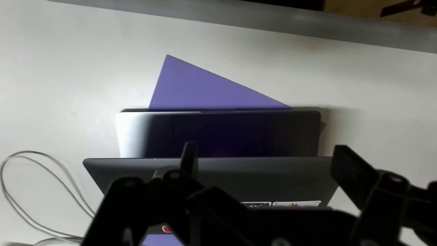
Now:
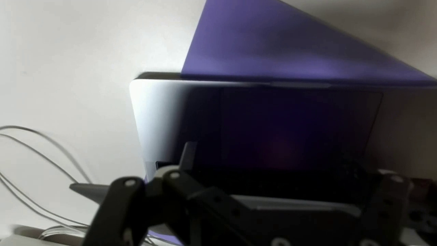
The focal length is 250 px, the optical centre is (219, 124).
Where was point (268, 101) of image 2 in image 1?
[201, 122]
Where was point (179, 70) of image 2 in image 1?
[147, 107]
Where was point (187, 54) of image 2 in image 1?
[152, 97]
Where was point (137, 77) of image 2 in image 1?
[120, 111]
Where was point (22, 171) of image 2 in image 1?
[27, 187]
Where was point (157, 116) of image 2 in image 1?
[133, 136]
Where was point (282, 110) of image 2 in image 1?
[210, 128]
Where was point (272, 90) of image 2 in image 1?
[203, 116]
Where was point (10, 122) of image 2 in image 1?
[26, 148]
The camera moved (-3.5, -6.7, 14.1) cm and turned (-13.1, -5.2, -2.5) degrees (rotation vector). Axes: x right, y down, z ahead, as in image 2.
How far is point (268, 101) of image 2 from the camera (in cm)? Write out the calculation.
Same point in image 1: (201, 122)
Lens distortion: small
Corrected for the turn = (201, 122) rotated by (13.1, 5.2, 2.5) degrees = (225, 63)
Disparity in x = 225 - 268 = -43 px
Pixels from centre = 225 - 219 = 6 px
Depth = (focal length * move right - pixels from centre * move ahead) / disparity = (250 * (-3.5) - 6 * 14.1) / (-43) = (-875 - 84.6) / (-43) = -959.6 / (-43) = 22.3 cm
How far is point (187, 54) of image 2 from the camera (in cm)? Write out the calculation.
Same point in image 1: (152, 97)
Lens distortion: small
Corrected for the turn = (152, 97) rotated by (13.1, 5.2, 2.5) degrees = (176, 35)
Disparity in y = 35 - 54 = -19 px
Pixels from centre = 35 - 124 = -89 px
Depth = (focal length * move down - pixels from centre * move ahead) / disparity = (250 * (-6.7) - (-89) * 14.1) / (-19) = (-1675 - (-1254.9)) / (-19) = -420.1 / (-19) = 22.1 cm
